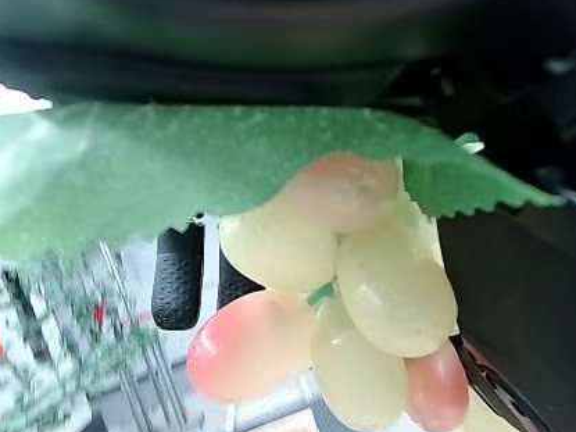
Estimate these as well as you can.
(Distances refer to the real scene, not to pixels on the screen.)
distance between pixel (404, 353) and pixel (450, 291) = 1.5 cm
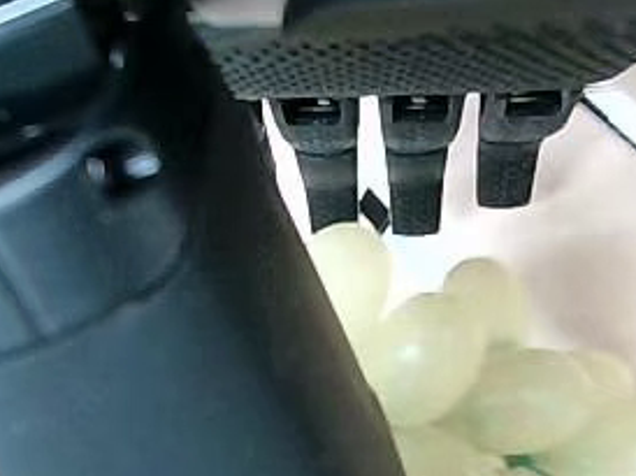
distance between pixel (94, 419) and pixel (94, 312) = 1.1 cm
